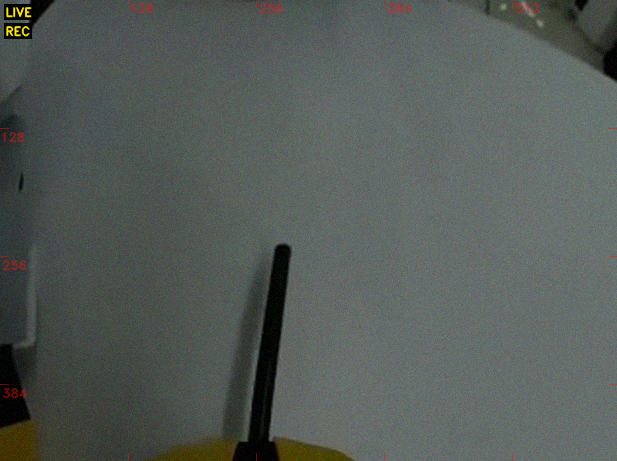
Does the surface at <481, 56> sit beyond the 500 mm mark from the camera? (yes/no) No
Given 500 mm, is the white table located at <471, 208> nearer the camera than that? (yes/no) Yes
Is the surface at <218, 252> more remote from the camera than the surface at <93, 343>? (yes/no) Yes
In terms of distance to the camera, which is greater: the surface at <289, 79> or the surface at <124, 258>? The surface at <289, 79>
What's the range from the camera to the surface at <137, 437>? 117 mm
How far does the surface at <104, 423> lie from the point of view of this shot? 116 mm
